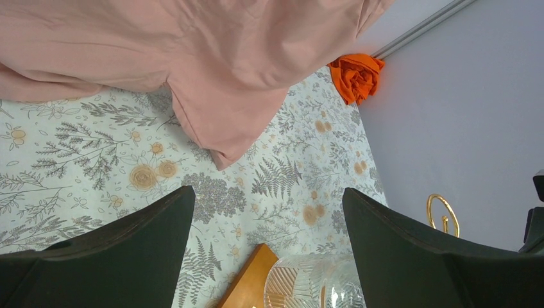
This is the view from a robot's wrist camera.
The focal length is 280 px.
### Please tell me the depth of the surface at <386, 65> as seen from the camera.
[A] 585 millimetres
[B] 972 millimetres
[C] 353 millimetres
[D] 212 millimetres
B

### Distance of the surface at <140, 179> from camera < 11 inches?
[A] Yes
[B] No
B

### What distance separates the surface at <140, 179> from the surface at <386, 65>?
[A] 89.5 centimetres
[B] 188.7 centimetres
A

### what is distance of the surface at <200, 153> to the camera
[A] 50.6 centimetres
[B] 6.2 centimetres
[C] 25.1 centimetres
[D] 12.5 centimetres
A

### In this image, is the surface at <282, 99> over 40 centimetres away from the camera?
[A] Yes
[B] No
A

